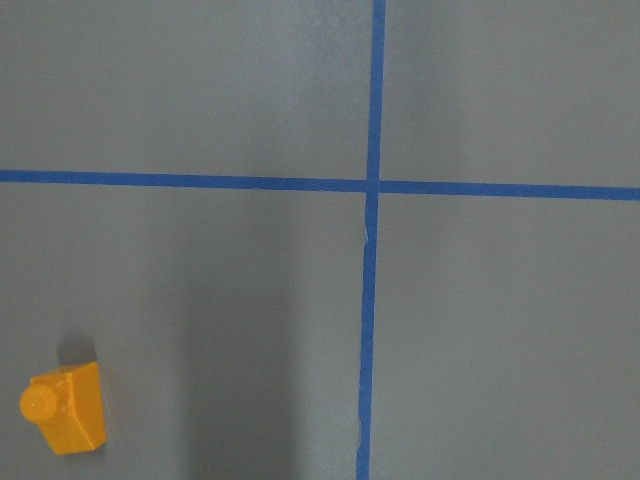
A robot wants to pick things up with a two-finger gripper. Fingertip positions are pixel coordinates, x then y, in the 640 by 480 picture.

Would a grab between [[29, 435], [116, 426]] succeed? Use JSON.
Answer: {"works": true}

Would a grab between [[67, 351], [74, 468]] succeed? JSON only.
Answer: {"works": true}

